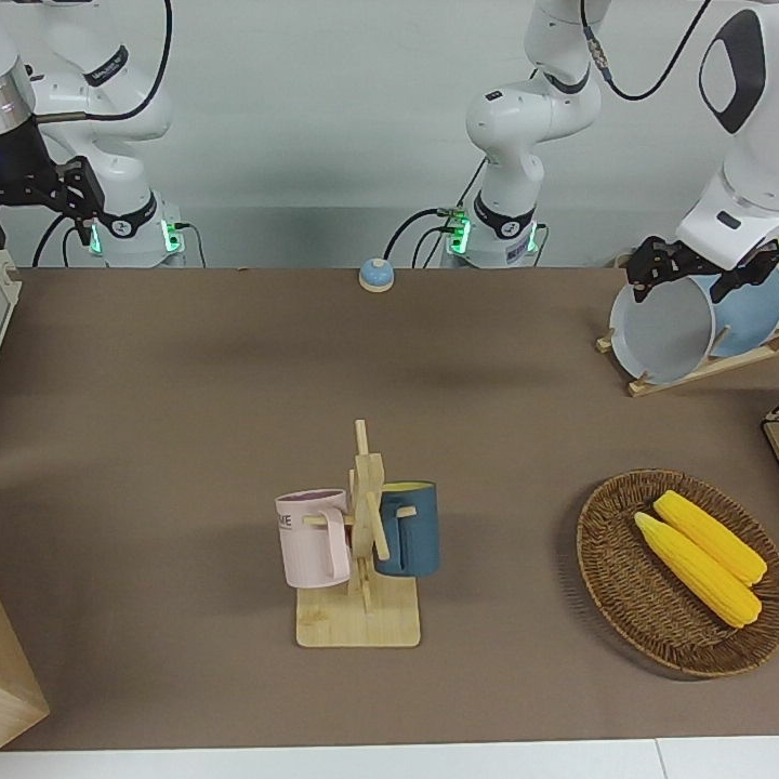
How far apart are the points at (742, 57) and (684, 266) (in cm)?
23.0
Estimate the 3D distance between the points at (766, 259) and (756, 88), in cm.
22.7
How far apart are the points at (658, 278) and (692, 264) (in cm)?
4.0
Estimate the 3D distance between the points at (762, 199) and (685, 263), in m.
0.140
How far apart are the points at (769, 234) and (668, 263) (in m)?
0.144
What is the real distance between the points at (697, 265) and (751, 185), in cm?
14.1
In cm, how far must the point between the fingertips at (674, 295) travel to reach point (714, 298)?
4.5
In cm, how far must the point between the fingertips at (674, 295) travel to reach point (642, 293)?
5.2
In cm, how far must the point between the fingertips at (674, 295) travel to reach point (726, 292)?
5.6
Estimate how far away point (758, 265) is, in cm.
75.2
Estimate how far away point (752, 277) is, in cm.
76.9
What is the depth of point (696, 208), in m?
0.644
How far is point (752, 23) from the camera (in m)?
0.584
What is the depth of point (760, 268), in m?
0.750
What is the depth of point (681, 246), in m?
0.735
